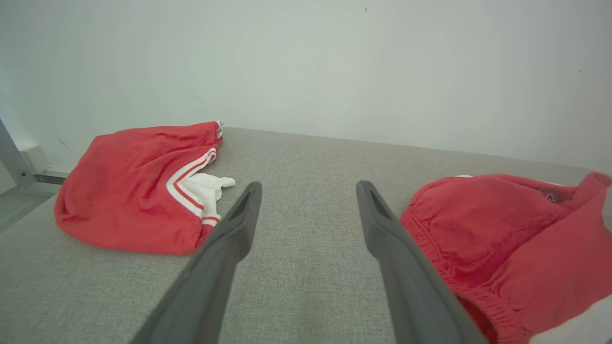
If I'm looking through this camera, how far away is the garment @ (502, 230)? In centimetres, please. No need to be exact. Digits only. 21
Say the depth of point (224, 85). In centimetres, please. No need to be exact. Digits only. 61
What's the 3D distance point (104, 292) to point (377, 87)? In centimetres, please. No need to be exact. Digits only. 64
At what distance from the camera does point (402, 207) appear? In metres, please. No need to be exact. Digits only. 0.29
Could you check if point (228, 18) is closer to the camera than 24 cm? No.
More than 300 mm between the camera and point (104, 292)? No.
